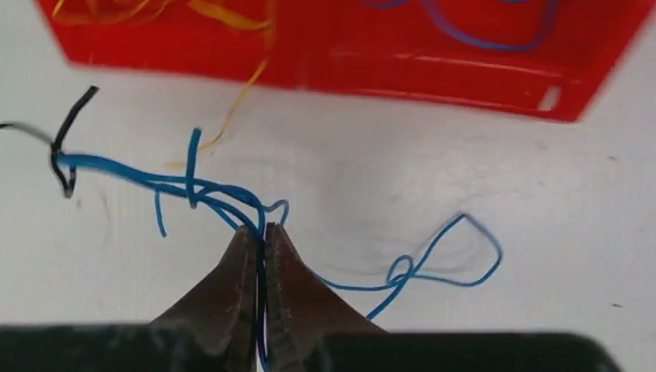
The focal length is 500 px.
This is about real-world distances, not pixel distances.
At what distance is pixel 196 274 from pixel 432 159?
0.14 meters

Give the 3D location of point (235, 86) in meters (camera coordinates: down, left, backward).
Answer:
(-0.053, 0.050, -0.261)

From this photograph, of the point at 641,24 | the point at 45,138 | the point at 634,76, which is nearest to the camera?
the point at 641,24

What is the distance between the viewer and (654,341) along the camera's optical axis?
25.6 cm

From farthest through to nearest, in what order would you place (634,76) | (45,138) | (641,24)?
(45,138), (634,76), (641,24)

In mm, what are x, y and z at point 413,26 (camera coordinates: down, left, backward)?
(-77, -41, -246)

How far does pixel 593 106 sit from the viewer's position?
0.821 ft

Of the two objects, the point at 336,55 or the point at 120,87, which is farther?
the point at 120,87

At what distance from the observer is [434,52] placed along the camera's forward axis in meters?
0.21

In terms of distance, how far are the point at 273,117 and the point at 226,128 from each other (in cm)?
2.6

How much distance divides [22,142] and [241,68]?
15.0 centimetres

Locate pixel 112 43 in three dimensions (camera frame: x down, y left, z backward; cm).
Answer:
(-6.8, 10.2, -22.3)

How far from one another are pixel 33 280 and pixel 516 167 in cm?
27.6

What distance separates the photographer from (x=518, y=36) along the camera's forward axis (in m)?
0.24

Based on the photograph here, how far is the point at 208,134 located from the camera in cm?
26.3

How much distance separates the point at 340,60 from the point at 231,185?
0.306 feet

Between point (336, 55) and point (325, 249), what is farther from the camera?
point (325, 249)

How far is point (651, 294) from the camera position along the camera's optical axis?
0.26 metres

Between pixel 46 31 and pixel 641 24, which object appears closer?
pixel 641 24

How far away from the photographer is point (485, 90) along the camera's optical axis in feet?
0.71

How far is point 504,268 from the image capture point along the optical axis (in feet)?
0.85

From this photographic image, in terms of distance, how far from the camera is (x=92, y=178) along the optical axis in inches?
10.62

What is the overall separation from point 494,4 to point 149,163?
195mm
